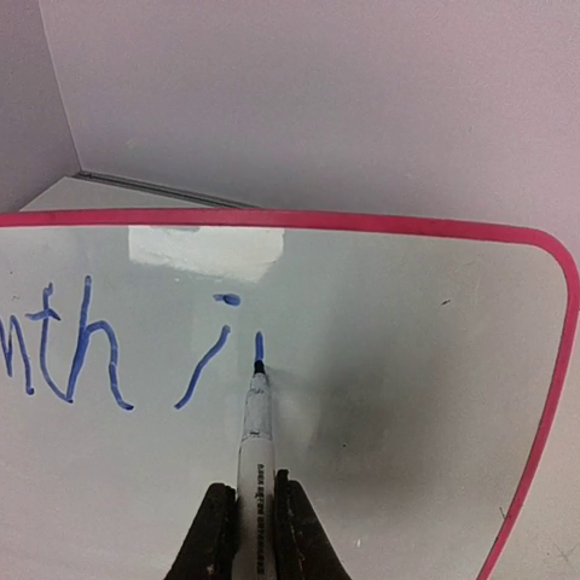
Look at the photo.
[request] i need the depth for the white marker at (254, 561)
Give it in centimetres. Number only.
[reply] 7.2
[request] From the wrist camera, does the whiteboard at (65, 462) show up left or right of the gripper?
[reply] left
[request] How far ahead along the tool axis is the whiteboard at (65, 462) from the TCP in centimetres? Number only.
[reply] 5.2
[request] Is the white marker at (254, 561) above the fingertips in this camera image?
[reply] no
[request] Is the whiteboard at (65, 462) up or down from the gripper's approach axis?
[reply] down
